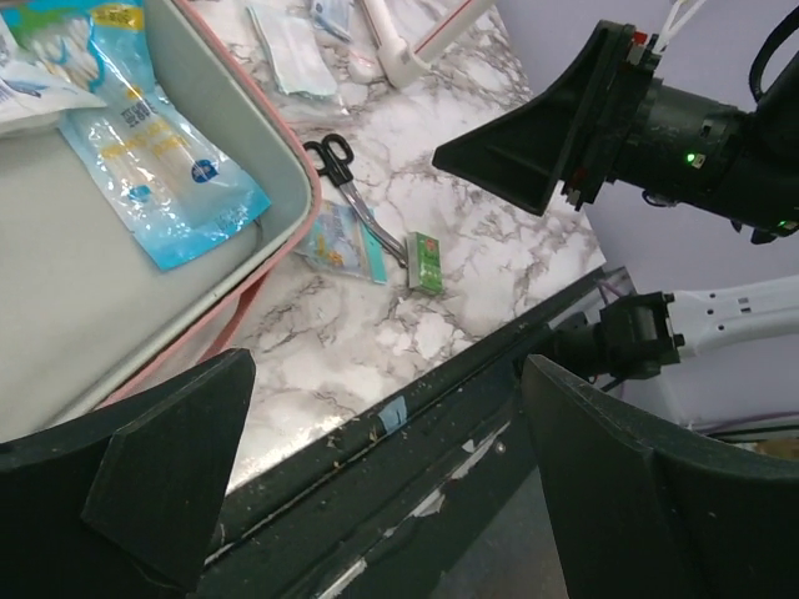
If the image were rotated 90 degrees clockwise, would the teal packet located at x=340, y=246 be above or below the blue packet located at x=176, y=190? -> Below.
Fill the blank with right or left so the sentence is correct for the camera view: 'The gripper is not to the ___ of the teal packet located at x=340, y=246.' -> Left.
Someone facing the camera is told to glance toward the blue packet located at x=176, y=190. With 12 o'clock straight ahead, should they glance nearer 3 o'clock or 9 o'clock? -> 3 o'clock.
